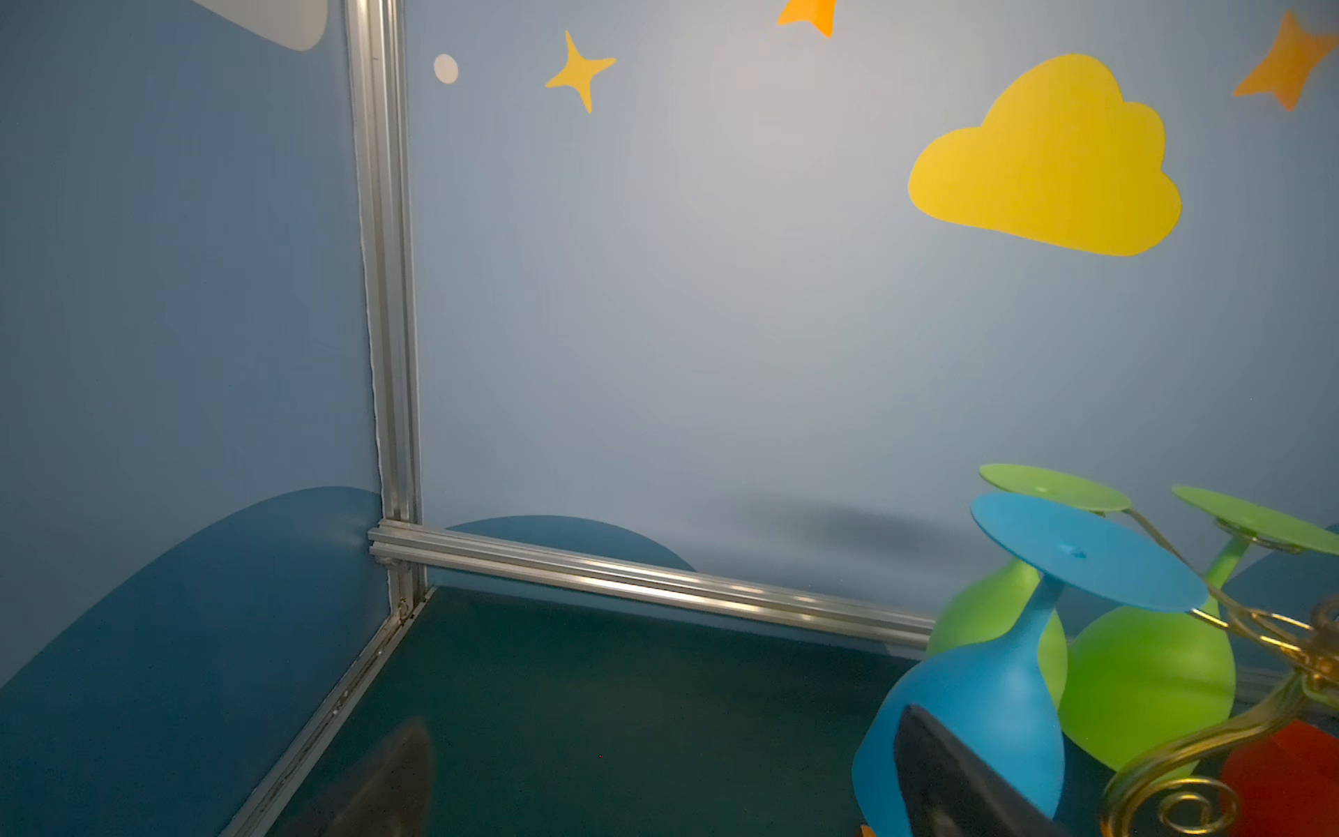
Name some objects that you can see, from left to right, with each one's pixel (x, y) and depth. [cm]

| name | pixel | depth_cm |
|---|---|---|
| green plastic goblet | [984, 611] | 30.5 |
| blue plastic goblet | [994, 695] | 21.0 |
| green plastic goblet | [1139, 681] | 29.4 |

